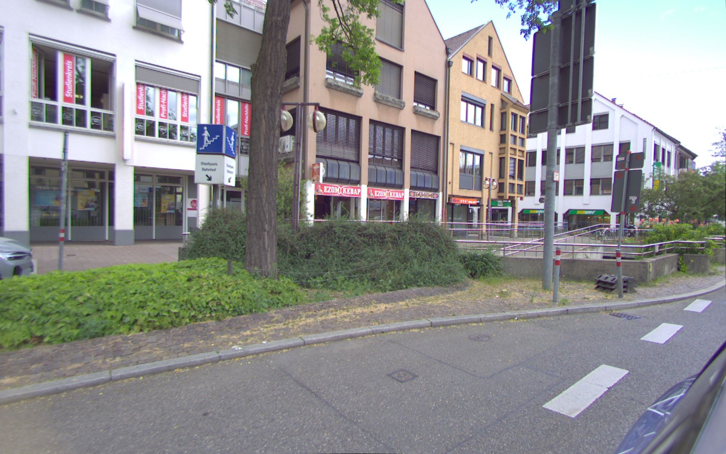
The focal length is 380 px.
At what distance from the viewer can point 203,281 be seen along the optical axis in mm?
5157

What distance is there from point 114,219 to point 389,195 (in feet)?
42.1

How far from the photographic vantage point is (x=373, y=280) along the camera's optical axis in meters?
7.61

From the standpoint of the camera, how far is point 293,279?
6.30 meters

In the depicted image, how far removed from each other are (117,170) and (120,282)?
11.8 m

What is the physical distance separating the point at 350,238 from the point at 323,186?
9.29 meters

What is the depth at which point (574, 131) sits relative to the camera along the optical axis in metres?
40.7

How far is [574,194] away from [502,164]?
702 inches

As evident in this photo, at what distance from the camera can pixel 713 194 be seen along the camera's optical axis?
2808 cm

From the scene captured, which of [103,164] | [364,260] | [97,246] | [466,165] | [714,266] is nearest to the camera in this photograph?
[364,260]

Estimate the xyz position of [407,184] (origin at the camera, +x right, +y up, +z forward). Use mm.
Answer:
(2809, 2124, 21593)

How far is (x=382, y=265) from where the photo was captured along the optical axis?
7.95 m

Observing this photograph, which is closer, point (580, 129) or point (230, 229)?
point (230, 229)

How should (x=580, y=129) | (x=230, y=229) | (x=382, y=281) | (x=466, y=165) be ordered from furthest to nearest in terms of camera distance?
(x=580, y=129) → (x=466, y=165) → (x=230, y=229) → (x=382, y=281)

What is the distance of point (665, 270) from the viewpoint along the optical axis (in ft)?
31.7

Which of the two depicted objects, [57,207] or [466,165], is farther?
[466,165]

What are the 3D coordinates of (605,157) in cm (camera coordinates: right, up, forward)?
(2563, 650, 3881)

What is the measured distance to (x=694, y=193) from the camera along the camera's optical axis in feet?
94.7

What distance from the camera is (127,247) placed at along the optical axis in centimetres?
1404

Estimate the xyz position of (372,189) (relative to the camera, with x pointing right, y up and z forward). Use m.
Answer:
(0.74, 1.69, 19.86)

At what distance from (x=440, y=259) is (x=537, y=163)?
40771mm

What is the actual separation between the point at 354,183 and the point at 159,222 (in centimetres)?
990

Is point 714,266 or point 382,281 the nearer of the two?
point 382,281
